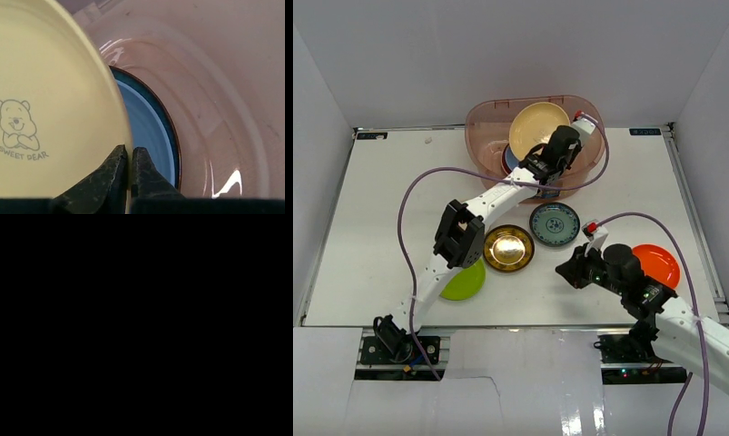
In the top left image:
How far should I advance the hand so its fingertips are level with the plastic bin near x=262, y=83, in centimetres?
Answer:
Approximately 12.0 cm.
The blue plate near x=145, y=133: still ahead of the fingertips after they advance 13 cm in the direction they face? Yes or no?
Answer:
No
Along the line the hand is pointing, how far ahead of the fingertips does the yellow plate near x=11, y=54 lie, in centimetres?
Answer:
Still 4.8 cm.
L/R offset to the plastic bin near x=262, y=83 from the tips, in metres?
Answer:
Something like 0.122 m right.
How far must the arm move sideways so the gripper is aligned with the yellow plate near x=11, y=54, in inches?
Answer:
2.7 in left, roughly.
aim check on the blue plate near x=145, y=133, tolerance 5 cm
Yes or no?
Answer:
No
